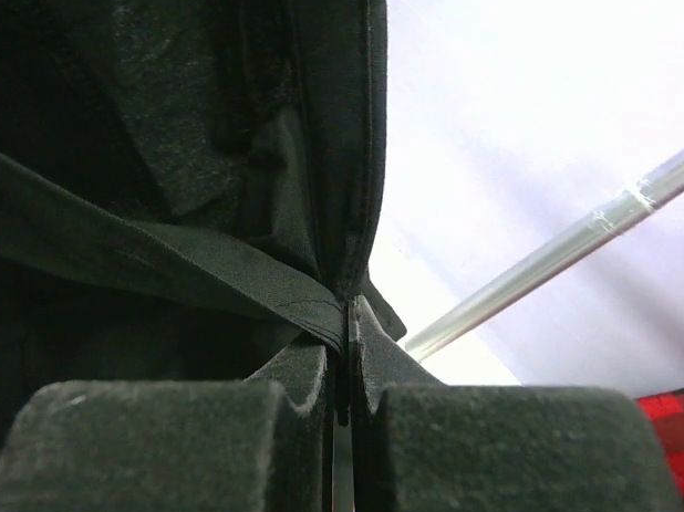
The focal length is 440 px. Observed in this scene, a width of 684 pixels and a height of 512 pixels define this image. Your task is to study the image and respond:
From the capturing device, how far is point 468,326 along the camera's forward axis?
350 millimetres

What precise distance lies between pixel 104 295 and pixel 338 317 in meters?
0.120

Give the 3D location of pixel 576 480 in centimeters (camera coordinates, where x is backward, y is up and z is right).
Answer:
(-3.0, -1.6, 1.6)

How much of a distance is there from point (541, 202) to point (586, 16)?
0.715 ft

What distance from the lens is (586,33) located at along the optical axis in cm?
49.5

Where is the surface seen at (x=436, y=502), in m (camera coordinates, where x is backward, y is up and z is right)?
(-0.029, -0.017, 0.006)

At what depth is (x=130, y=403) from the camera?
1.32 inches

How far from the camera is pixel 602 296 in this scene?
21.54 inches

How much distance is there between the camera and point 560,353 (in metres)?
0.584

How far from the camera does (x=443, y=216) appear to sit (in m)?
0.618

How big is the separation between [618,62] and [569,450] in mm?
593

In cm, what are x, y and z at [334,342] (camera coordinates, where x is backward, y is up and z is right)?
(-10.2, -2.0, -0.2)

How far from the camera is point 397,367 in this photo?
8.5cm

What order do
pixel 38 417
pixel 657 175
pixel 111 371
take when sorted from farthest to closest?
pixel 657 175 → pixel 111 371 → pixel 38 417

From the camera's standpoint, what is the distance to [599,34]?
48.9 centimetres

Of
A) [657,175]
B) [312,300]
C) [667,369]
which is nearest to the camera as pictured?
[312,300]

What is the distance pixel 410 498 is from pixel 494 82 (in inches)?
23.71

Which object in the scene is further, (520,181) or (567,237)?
(520,181)

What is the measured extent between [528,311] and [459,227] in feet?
0.488

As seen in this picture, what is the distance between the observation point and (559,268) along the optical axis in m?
0.305

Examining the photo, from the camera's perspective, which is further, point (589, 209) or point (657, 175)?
point (589, 209)

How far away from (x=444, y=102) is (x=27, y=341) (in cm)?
54.1

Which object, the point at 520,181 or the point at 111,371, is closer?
the point at 111,371
